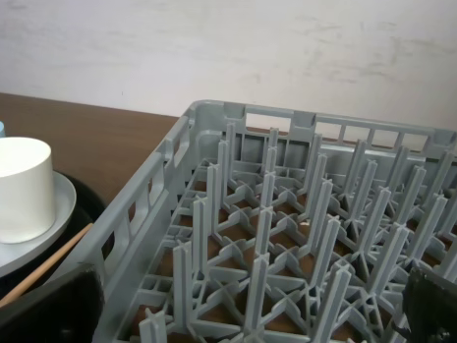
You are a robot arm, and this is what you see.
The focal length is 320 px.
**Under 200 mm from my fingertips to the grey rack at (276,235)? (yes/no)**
No.

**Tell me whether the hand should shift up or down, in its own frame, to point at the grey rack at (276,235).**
Down.

